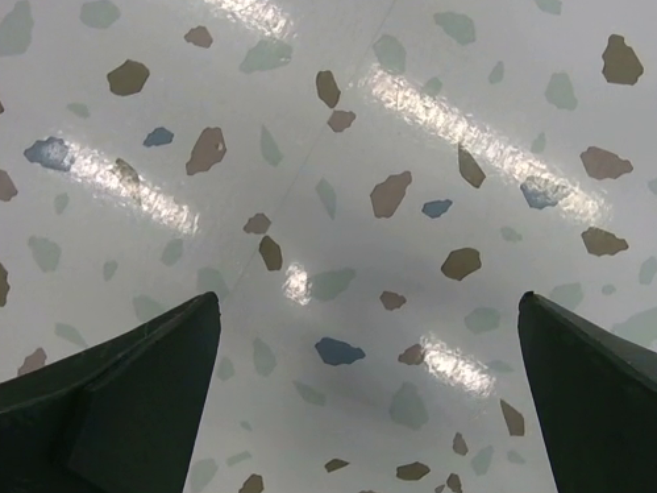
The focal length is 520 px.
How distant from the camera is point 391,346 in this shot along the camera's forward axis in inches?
8.17

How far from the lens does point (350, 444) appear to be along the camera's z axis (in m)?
0.21

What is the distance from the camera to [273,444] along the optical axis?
0.22 metres

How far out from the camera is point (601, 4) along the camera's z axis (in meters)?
0.18

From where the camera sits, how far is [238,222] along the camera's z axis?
20.5 centimetres

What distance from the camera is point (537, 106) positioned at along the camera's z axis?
191 millimetres

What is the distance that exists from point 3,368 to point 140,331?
0.14 meters

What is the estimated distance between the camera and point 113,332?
214 millimetres

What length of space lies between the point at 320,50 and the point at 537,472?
0.19 m

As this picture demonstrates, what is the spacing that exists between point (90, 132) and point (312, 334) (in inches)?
4.53

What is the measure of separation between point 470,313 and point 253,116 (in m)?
0.11

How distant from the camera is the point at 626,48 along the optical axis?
0.18 m

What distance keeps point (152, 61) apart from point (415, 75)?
3.88 inches

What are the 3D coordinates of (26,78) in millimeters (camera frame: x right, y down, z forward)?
(-113, -63, 203)

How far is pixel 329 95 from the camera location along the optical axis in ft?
0.64

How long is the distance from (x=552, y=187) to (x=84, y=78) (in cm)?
18.3

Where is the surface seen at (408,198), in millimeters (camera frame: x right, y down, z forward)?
(31, -19, 199)

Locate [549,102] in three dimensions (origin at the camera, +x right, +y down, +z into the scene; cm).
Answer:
(8.4, -5.5, 19.0)
